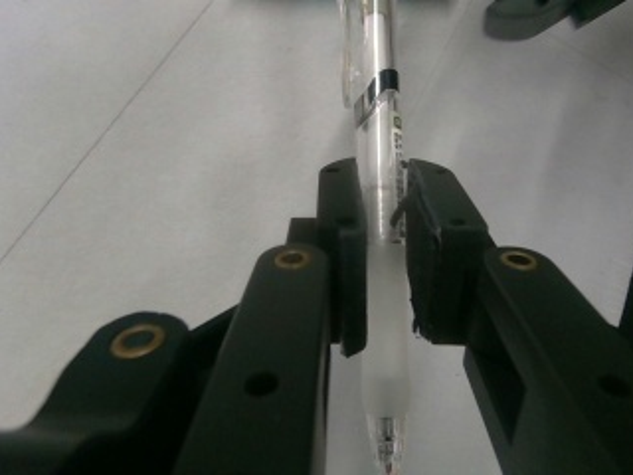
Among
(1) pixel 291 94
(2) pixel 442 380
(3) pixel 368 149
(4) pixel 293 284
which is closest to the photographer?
(4) pixel 293 284

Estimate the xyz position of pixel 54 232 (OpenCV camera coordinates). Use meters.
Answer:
(-0.083, -0.002, 0.143)

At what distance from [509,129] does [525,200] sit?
1.24 inches

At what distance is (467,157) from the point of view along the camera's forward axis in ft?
0.55

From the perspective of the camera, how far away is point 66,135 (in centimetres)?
15.1

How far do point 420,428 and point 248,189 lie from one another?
3.92 inches

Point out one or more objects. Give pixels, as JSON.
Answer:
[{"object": "clear pen", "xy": [380, 169]}]

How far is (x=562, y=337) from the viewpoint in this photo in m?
0.06

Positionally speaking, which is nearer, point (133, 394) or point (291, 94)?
point (133, 394)

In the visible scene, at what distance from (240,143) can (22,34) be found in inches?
3.37

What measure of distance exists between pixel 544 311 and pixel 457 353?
3.59 inches

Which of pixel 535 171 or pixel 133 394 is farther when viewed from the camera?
pixel 535 171

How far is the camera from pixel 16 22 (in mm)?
160

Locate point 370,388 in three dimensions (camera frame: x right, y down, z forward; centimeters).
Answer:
(1.3, 3.5, 9.7)

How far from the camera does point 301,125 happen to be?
16.2cm

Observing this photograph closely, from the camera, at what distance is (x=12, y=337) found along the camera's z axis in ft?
0.44

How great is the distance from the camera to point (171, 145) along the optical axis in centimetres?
15.4

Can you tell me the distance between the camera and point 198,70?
0.536ft
